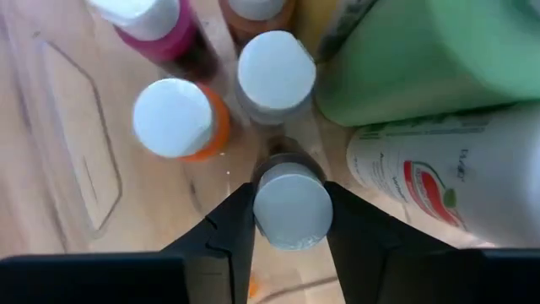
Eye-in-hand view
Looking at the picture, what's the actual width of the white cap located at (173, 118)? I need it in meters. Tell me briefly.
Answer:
Just about 0.026m.
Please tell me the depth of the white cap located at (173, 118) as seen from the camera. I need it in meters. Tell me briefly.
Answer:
Roughly 0.092m.
